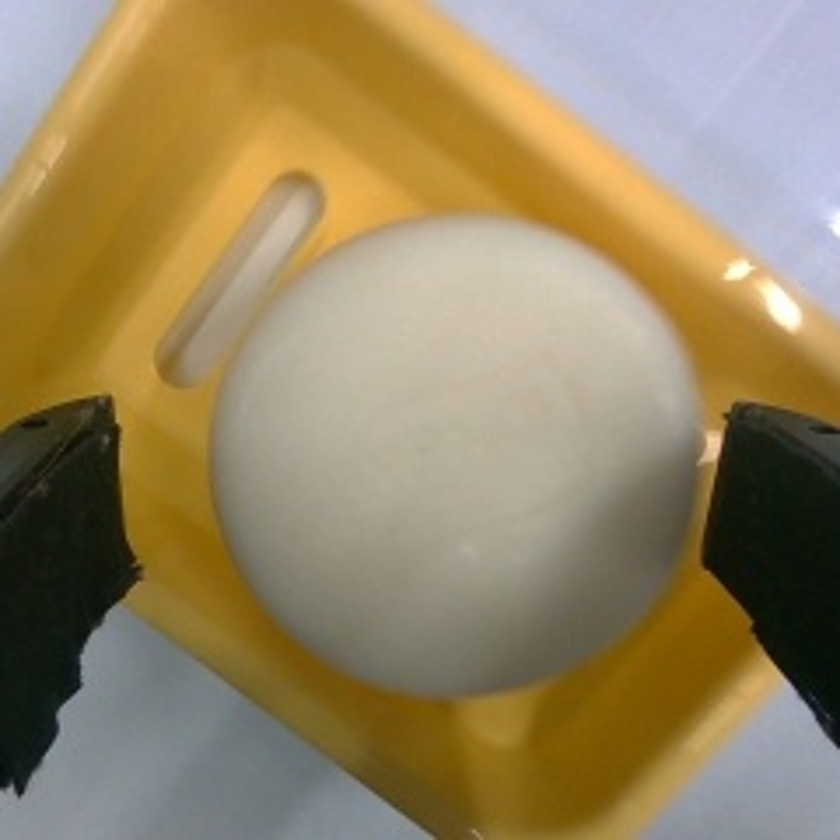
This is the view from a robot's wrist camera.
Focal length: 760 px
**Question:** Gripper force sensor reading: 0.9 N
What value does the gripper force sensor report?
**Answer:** The gripper force sensor reports a value of 0.9 N.

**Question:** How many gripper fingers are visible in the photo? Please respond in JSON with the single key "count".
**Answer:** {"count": 2}

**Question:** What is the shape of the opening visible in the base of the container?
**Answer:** The opening is an elongated slot with rounded ends.

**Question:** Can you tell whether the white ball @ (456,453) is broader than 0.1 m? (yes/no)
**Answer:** no

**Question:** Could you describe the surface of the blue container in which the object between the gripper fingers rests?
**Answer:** The container is not blue but yellow, and its surface appears smooth and glossy.

